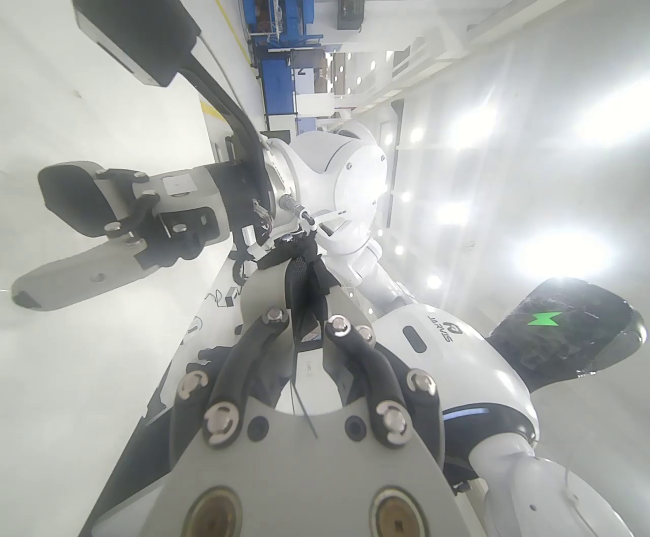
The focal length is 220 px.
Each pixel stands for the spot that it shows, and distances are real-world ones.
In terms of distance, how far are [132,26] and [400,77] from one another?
6.870 meters

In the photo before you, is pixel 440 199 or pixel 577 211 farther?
pixel 440 199

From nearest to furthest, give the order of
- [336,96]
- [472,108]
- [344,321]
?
[344,321]
[472,108]
[336,96]

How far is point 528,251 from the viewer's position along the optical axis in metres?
3.608

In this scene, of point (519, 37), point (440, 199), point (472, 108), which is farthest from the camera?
point (440, 199)

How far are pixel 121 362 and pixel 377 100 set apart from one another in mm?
7747

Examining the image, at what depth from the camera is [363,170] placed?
0.706 ft

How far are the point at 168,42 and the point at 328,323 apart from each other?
0.140 meters

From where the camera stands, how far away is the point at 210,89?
0.130 meters

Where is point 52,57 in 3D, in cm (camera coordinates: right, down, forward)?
(-30.3, -24.4, 26.3)

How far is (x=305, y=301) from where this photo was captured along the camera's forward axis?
12.6 centimetres

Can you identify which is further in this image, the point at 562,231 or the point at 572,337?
the point at 562,231

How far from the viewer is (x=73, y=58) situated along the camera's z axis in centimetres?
29.1

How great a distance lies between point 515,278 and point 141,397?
16.571 feet

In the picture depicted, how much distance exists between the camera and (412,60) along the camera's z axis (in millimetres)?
4704

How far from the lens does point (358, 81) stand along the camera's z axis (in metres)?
6.116

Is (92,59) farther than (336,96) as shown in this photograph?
No

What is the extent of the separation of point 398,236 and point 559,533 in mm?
6488

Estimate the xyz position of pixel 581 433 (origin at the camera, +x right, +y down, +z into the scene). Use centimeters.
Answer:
(293.9, 181.6, 247.6)

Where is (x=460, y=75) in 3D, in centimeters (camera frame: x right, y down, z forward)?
(277.9, -358.8, 424.8)

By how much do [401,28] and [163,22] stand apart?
611.0cm

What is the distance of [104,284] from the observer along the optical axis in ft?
0.491

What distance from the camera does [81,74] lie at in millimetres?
300
